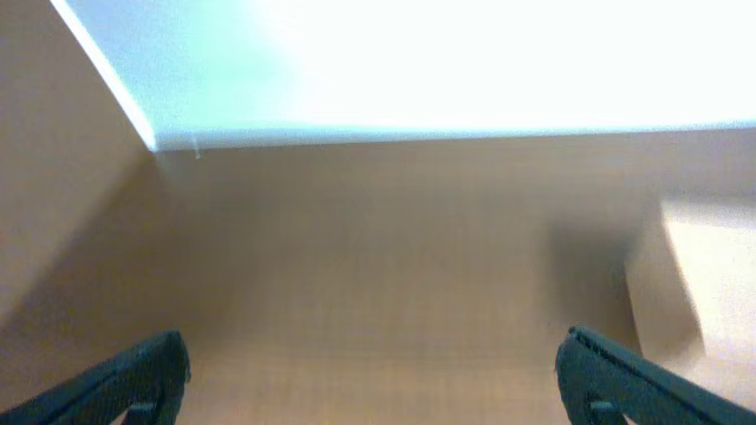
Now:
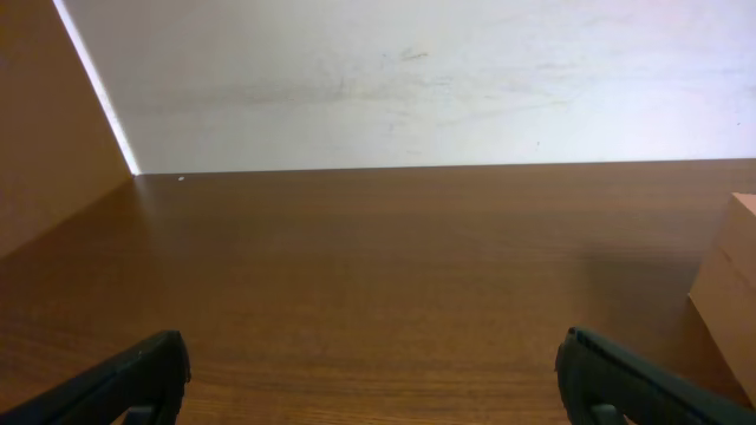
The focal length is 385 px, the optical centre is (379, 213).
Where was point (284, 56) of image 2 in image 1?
[283, 39]
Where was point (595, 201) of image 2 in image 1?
[570, 176]
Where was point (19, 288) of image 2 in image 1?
[99, 279]
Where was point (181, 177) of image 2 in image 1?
[198, 155]
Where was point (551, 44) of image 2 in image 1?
[540, 23]
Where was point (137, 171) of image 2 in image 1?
[155, 148]
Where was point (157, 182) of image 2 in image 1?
[176, 159]
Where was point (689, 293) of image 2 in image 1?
[625, 273]
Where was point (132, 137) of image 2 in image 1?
[145, 116]
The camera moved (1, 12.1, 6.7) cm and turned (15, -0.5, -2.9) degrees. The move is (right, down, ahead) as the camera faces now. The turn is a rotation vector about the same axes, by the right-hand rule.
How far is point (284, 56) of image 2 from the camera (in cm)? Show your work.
Match in image 1: (283, 39)
Lens distortion: small
Corrected for the turn = (283, 39) rotated by (-15, 0.5, 2.9) degrees = (300, 146)
Disparity in y = 146 - 56 = 90 px
Pixels from centre = 146 - 213 = -67 px
Depth = (focal length * move down - pixels from centre * move ahead) / disparity = (385 * 12.1 - (-67) * 6.7) / 90 = (4658.5 - (-448.9)) / 90 = 5107.4 / 90 = 56.7 cm
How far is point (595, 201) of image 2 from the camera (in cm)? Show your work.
Match in image 1: (570, 176)
Lens distortion: small
Corrected for the turn = (570, 176) rotated by (-15, 0.5, 2.9) degrees = (576, 288)
Disparity in y = 288 - 201 = 87 px
Pixels from centre = 288 - 213 = 75 px
Depth = (focal length * move down - pixels from centre * move ahead) / disparity = (385 * 12.1 - 75 * 6.7) / 87 = (4658.5 - 502.5) / 87 = 4156 / 87 = 47.8 cm
